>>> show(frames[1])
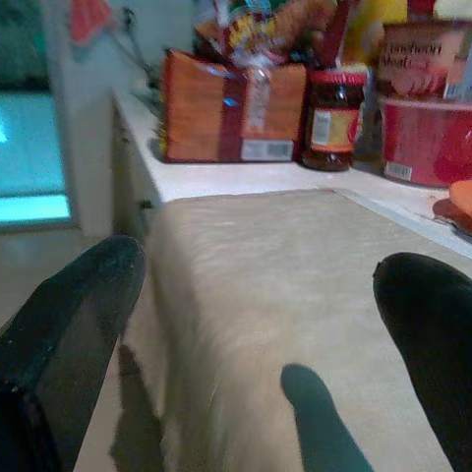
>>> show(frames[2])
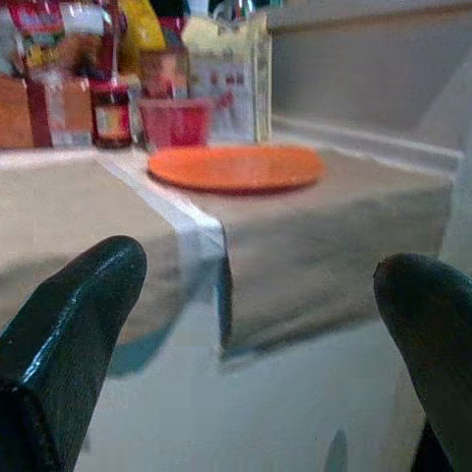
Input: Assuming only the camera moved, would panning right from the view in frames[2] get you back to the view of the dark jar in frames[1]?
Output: no
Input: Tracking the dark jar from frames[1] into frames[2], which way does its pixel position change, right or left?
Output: left
